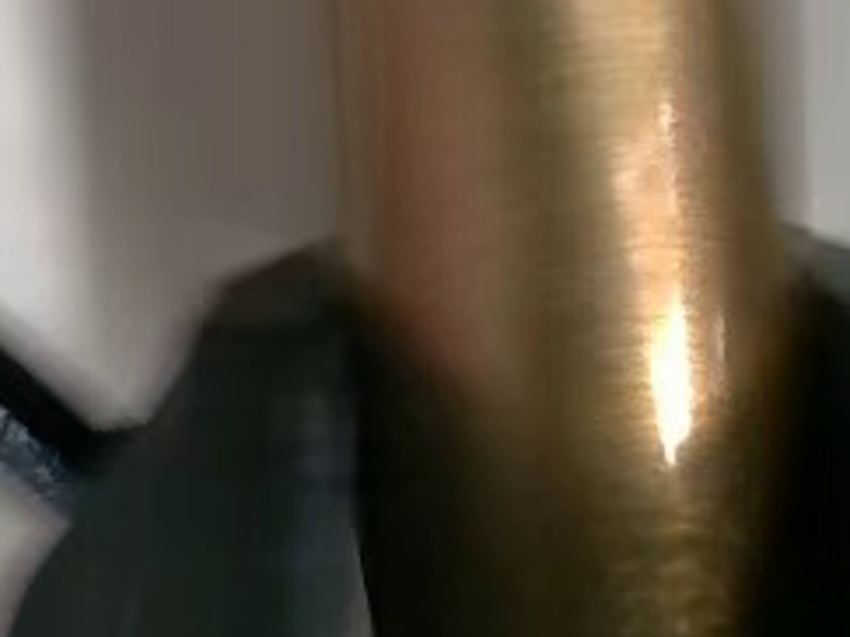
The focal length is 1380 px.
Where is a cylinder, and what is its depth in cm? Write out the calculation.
Location: (561, 243)
Edges: (353, 267), (779, 238)
Span in pixels = √((779 − 353)² + (267 − 238)²) = 427 px
True span ≈ 2.4 cm
Depth = focal length × true span / span in pixels = 1380 × 2.4 / 427 = 7.8 cm
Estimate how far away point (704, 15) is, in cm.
7.4
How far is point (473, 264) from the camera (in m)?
0.07
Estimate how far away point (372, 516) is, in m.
0.08
